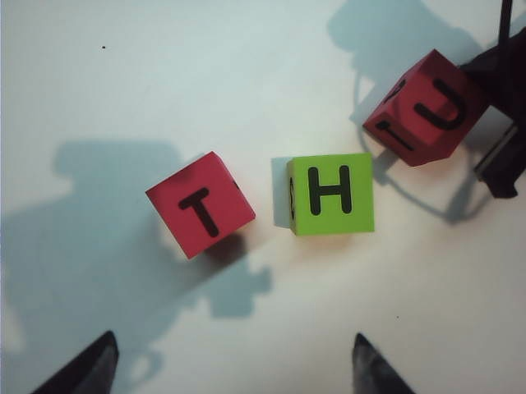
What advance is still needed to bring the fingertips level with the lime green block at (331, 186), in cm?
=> 14.7 cm.
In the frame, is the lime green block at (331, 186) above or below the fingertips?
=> Above.
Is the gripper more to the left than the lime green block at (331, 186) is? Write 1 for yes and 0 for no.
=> 1
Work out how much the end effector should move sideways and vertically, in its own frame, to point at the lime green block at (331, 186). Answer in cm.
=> Right 4.7 cm and down 2.9 cm.
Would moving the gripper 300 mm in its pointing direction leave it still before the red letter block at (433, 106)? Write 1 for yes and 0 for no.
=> 0
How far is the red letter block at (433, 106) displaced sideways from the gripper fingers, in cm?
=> Right 11.2 cm.
